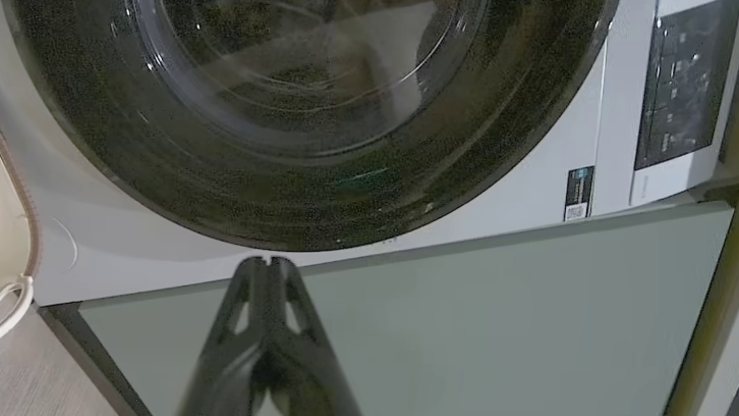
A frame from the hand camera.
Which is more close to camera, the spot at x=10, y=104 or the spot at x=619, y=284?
The spot at x=10, y=104.
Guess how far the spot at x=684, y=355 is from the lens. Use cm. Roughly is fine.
72 centimetres.
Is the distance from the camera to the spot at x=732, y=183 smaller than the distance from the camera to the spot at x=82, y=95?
No.
